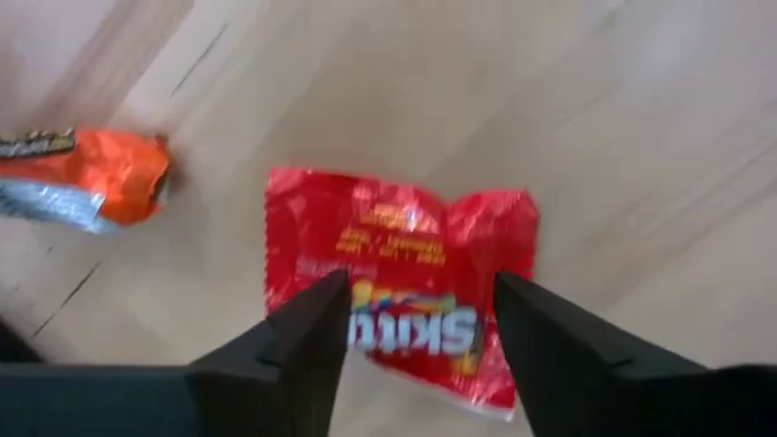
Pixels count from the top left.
[request] If the small orange candy near (91, 182) is nudged a bit to the right in the camera view, does the horizontal gap between it and the red candy packet near (401, 237) shrink?
[reply] Yes.
[request] Would it be wrong to deny that the small orange candy near (91, 182) is to the left of the red candy packet near (401, 237), from the camera's perspective?
[reply] Yes.
